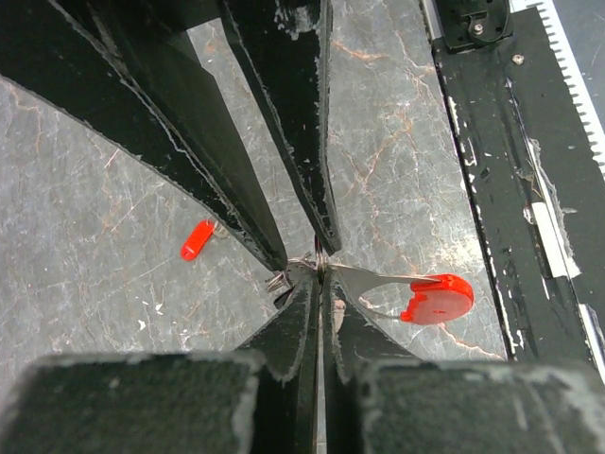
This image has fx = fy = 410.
Find the real distance, not the image one, between the surface at (322,194) and the surface at (77,179). Answer in centimetres. Leave out the unit. 51.2
Is it the case that the surface at (322,194) lies farther from the camera than the surface at (17,96)? Yes or no? No
The surface at (181,240) or the surface at (518,106), farther from camera? surface at (181,240)
Please report the distance between the lens and the surface at (77,179). Answer in centimetres. Leave out the unit. 52.8
What's the camera's distance to the surface at (150,263)? Answer in centimetres. Leave out the unit. 45.8
